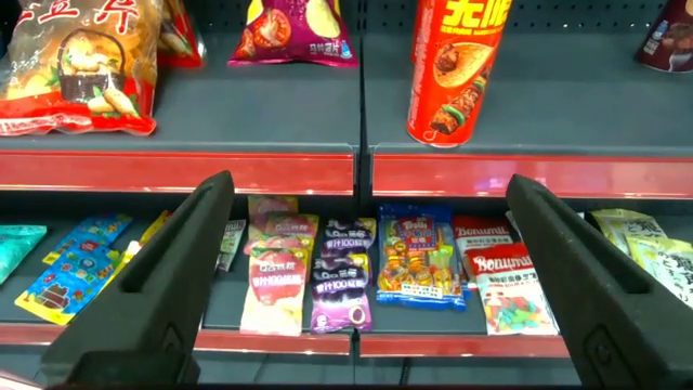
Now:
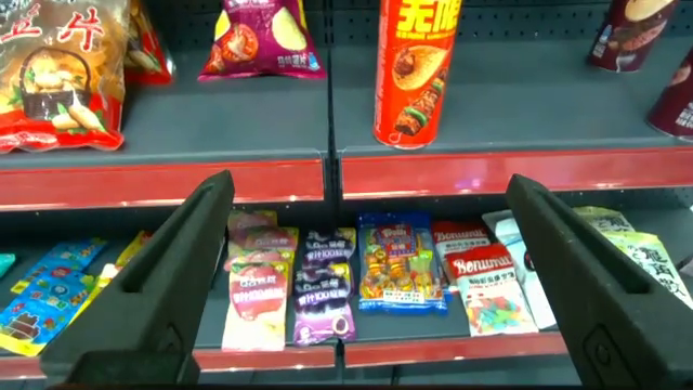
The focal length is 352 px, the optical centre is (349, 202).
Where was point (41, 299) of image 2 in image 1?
[71, 271]
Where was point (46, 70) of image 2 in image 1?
[82, 53]
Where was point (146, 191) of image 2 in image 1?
[177, 178]
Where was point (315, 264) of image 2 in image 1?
[334, 253]
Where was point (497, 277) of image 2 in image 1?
[518, 277]
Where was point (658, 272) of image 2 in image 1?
[690, 282]
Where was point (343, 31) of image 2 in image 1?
[377, 18]
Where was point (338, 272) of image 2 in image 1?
[357, 262]
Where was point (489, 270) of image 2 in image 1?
[511, 269]
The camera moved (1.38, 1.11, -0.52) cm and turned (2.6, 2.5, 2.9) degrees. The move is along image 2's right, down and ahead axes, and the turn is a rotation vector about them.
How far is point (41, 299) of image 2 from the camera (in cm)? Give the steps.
Match in image 1: (71, 271)
Lens distortion: small
With the camera's turn undone = (71, 271) rotated by (-2.6, -2.5, -2.9) degrees = (46, 306)
Shift in y = 306 - 299 = 7 px, too small to triangulate
Estimated depth ~ 66.7 cm
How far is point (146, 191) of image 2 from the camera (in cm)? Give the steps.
Match in image 1: (177, 178)
Lens distortion: small
With the camera's turn undone = (177, 178) rotated by (-2.6, -2.5, -2.9) degrees = (157, 203)
Shift in y = 203 - 191 = 12 px
Pixels from centre = 203 - 202 = 1 px
Depth = (focal length * move down - pixels from centre * move ahead) / shift = (352 * 1.11 - 1 * (-0.52)) / 12 = (390.72 - (-0.52)) / 12 = 391.24 / 12 = 32.6 cm
